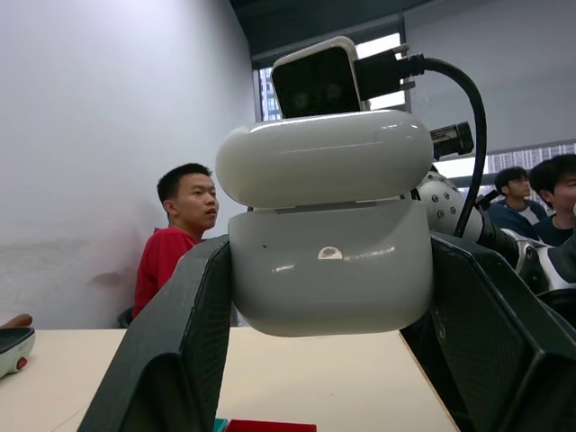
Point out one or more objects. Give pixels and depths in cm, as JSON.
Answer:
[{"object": "person", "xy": [180, 233], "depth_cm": 106.8}, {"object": "case", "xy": [329, 226], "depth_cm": 8.8}]

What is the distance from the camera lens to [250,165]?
82 mm

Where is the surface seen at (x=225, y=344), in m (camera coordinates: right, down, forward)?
(-0.013, 0.030, 0.085)

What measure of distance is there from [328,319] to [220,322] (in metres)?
0.025

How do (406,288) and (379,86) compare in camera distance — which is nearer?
(406,288)

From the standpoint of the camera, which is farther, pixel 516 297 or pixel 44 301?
pixel 44 301

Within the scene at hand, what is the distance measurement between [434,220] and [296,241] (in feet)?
0.648

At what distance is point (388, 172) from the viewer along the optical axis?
0.080m

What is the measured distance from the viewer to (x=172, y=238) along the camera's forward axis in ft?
3.413

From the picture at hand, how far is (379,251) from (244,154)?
3.9 centimetres

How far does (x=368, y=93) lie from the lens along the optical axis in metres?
0.186

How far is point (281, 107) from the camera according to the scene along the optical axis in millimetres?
205

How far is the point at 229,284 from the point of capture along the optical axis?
9.2cm

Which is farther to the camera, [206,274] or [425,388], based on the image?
[425,388]

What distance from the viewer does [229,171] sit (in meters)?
0.084

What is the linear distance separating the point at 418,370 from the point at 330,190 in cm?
45.0

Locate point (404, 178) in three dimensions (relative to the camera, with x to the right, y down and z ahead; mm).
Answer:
(28, -9, 81)

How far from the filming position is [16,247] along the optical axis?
82.0 centimetres
